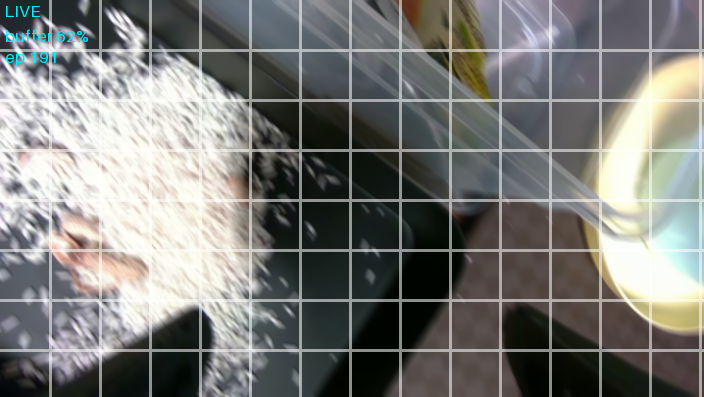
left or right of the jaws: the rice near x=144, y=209 left
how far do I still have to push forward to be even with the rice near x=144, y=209 79mm
